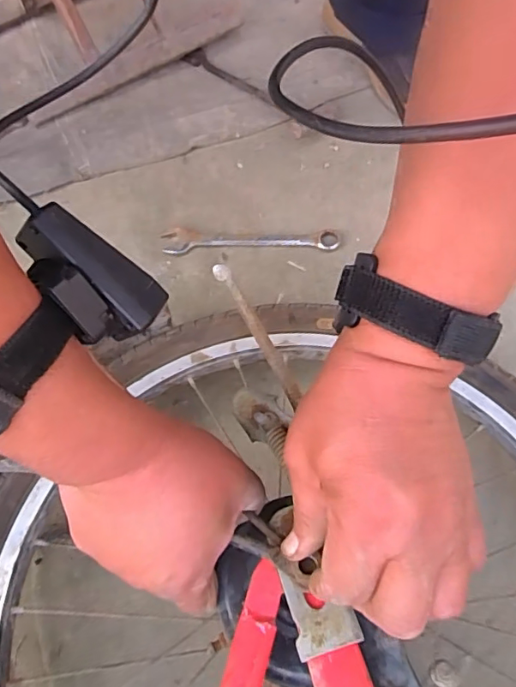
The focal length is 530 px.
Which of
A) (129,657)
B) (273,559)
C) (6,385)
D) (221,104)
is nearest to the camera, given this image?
(6,385)

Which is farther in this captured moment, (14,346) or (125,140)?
(125,140)

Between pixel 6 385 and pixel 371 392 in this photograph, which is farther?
pixel 371 392

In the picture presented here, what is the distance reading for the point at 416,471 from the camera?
0.23m

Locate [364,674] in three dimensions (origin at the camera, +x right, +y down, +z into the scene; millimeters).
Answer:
(53, 166, 265)

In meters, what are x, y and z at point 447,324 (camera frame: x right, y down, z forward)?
(0.081, -0.008, 0.226)

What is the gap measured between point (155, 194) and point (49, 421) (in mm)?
479

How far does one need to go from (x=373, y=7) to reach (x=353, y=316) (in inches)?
20.09

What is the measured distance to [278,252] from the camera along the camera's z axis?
0.58 m

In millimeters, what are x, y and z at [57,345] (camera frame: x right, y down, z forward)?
(-84, 1, 222)

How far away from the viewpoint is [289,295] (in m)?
0.55

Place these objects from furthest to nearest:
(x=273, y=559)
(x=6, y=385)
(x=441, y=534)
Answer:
(x=273, y=559)
(x=441, y=534)
(x=6, y=385)

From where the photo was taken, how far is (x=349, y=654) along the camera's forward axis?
0.885 feet

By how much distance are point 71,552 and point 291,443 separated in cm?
27.4

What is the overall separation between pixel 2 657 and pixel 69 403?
219 millimetres

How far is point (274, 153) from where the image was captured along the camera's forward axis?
0.65m

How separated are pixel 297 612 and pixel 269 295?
0.34m

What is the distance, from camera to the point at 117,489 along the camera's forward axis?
258 millimetres

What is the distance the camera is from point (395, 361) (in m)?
0.24

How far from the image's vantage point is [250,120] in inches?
26.29

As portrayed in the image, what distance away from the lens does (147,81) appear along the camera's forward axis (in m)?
0.72

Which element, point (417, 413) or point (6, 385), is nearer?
point (6, 385)

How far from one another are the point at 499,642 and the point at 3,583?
1.164ft
